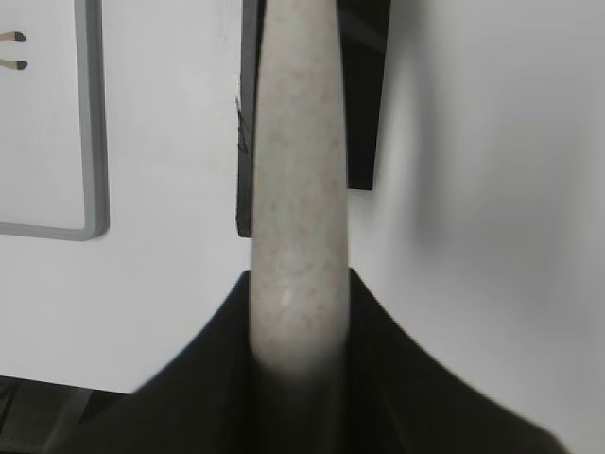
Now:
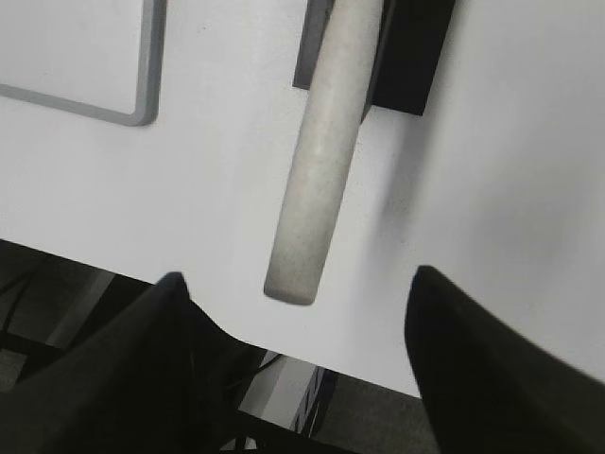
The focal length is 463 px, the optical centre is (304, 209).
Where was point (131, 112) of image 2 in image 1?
[82, 227]
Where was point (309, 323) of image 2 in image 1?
hidden
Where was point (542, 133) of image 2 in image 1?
[493, 190]
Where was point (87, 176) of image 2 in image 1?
[47, 295]
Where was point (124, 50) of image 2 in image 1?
[66, 168]
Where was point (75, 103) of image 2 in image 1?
[24, 226]
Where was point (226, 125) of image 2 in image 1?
[180, 224]
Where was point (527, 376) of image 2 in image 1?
on the gripper
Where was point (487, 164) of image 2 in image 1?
[446, 226]
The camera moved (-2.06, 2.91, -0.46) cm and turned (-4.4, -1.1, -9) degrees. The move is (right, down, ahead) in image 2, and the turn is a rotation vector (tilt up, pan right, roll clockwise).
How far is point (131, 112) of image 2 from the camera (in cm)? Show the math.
In image 1: (82, 227)
Lens distortion: small
With the camera's turn undone = (82, 227) rotated by (4.4, 1.1, 9) degrees = (95, 158)
Parallax in y = 158 − 112 = 46 px
Pixels from centre = 158 − 209 = -51 px
Depth = (focal length × move down − pixels from centre × move ahead) / parallax = (463 × 2.91 − (-51) × (-0.46)) / 46 = (1347.33 − 23.46) / 46 = 1323.87 / 46 = 28.8 cm
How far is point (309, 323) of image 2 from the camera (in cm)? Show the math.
In image 1: hidden, so can't triangulate
Depth ≈ 32.8 cm
